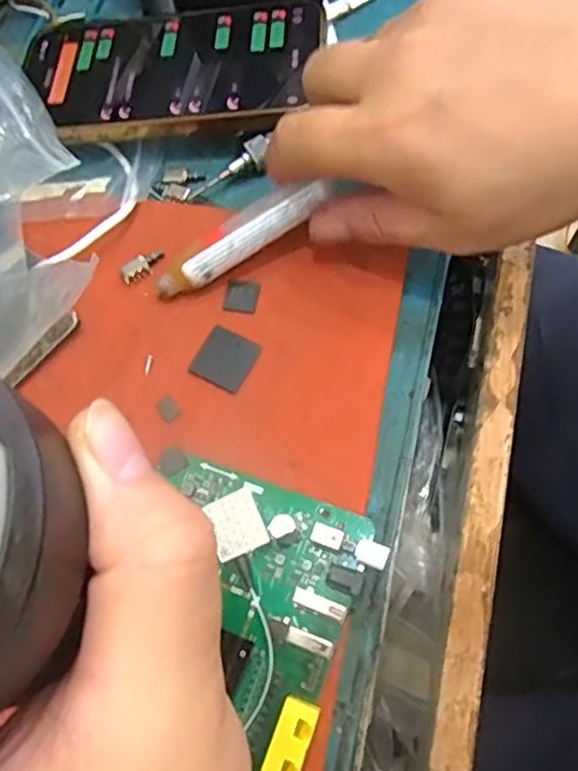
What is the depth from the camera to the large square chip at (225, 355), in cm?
30.0
